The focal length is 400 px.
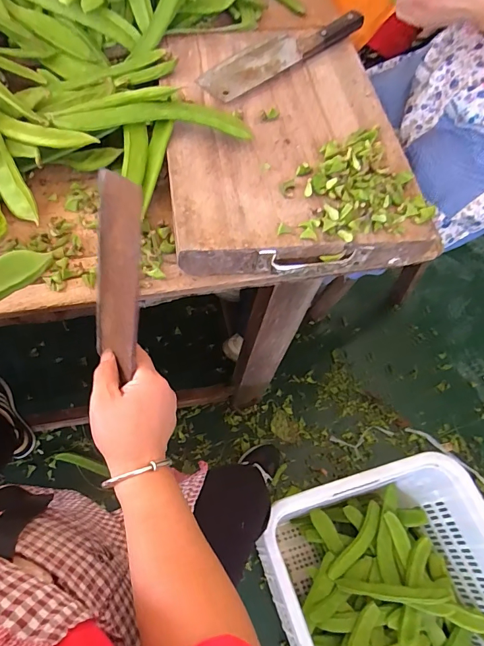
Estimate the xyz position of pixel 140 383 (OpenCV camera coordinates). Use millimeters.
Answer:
(-87, 54, 321)

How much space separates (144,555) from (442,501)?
82.5 centimetres

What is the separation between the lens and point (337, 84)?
704 mm

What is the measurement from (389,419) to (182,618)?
3.575ft

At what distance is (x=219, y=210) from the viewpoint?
513 millimetres

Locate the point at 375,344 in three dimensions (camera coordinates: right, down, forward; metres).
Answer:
(0.431, 0.094, 1.423)

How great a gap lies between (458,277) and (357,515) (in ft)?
3.330

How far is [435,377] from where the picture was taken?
135.4 cm

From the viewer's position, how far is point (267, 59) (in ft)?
2.317

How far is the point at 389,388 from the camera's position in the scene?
1.300 metres

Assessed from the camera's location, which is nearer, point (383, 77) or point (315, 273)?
point (315, 273)

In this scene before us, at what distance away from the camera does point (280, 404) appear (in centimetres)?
118.4

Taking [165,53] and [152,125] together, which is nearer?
[152,125]

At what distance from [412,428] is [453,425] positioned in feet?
0.444

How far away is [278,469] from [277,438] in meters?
0.093

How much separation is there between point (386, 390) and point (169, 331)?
2.293 ft

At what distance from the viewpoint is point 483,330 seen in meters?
1.493

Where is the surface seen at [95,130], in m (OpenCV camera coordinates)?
(-0.202, -0.249, 0.551)

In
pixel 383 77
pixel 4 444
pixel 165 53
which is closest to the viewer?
pixel 165 53

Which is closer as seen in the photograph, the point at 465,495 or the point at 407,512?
the point at 465,495

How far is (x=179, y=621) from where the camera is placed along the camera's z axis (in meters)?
0.246

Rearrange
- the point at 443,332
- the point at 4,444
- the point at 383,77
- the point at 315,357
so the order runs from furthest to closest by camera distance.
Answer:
the point at 443,332 → the point at 315,357 → the point at 383,77 → the point at 4,444

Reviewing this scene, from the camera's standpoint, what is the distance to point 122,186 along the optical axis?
0.302 m
